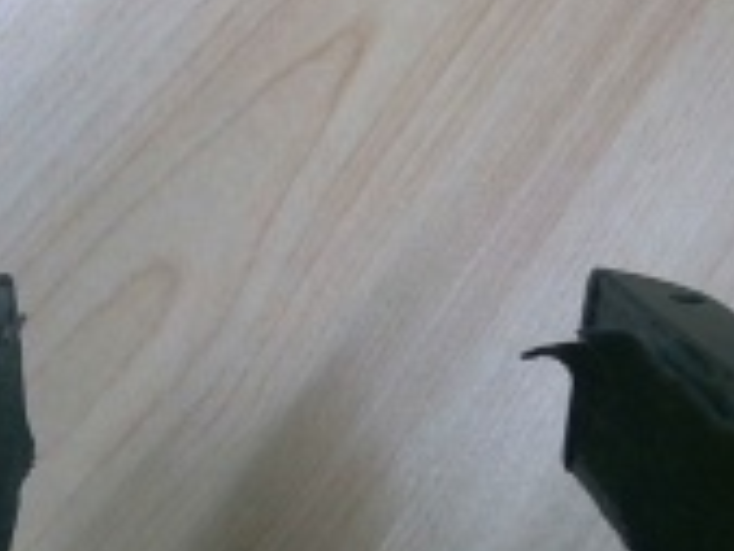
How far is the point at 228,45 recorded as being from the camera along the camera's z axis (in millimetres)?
146

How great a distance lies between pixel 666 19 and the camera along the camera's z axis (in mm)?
166

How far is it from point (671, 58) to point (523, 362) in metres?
0.06

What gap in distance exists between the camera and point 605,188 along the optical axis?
0.16 metres

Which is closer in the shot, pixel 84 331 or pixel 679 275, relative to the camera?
pixel 84 331

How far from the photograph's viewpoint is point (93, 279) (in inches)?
5.22

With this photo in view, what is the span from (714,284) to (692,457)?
0.08 meters

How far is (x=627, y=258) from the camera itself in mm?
154

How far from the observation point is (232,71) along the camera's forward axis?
14.5cm

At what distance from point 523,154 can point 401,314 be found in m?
0.03

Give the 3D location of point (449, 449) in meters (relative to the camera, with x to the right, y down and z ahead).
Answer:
(0.012, 0.026, 0.140)

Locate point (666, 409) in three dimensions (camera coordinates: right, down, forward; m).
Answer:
(0.027, 0.012, 0.089)

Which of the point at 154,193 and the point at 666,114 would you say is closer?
the point at 154,193

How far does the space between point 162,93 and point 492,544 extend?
0.08m

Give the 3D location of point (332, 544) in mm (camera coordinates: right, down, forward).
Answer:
(-5, 38, 132)

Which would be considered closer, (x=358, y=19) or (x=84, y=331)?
(x=84, y=331)

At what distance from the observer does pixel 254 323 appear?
5.40 inches

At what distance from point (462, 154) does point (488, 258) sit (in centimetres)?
1.7

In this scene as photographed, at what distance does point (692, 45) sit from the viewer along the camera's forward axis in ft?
0.55

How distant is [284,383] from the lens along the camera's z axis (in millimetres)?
136
